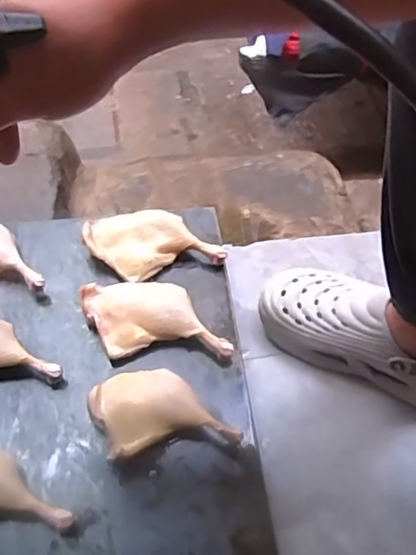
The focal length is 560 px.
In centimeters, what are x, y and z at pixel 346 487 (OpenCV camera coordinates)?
(15.1, 22.9, 59.2)

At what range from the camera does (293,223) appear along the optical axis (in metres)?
1.011

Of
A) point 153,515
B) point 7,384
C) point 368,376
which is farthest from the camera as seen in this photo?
point 368,376

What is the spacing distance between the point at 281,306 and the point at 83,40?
437mm

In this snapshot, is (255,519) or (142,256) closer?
(255,519)

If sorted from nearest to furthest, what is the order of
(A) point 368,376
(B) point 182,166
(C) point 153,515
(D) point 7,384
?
(C) point 153,515 < (D) point 7,384 < (A) point 368,376 < (B) point 182,166

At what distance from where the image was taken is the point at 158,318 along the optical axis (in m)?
0.624

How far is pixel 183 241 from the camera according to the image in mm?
693

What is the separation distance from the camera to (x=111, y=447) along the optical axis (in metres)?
0.537

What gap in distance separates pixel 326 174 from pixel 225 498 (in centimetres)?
71.8

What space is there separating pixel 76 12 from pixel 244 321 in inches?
19.68

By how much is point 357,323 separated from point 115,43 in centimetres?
43.3

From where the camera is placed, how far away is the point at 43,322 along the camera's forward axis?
0.652 m

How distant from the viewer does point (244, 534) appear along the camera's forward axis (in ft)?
1.672

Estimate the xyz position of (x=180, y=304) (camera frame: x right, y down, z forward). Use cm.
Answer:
(-3.1, 3.2, 63.5)

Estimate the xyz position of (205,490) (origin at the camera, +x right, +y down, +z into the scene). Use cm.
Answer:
(-0.2, 21.0, 53.3)

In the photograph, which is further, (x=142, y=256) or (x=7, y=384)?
(x=142, y=256)

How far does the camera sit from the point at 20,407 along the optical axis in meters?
0.580

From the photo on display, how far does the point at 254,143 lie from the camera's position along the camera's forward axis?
1748mm

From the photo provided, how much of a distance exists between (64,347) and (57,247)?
15.1cm

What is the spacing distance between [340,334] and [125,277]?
0.261 meters

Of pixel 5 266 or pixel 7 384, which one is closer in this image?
pixel 7 384

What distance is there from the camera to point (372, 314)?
2.058 feet
